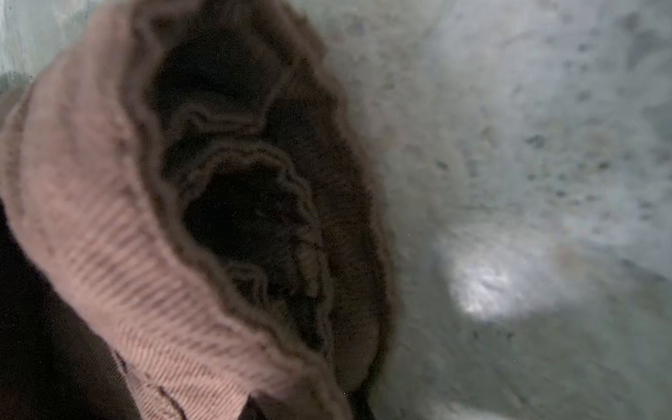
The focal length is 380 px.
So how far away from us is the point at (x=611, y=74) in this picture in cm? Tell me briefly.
I'd estimate 4.9 cm.
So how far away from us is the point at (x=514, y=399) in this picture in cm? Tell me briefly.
I'd estimate 7.2 cm.
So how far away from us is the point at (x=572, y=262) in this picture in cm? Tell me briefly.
I'd estimate 5.9 cm.
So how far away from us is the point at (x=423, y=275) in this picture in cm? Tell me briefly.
I'd estimate 7.5 cm.
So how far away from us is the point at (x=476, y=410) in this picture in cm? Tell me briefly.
I'd estimate 7.7 cm.
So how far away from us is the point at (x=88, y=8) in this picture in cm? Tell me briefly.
I'd estimate 12.3 cm.
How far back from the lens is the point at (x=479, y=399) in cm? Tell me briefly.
I'd say 7.6 cm.
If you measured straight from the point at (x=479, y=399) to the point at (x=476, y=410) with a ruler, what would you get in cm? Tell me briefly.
The distance is about 0.3 cm.
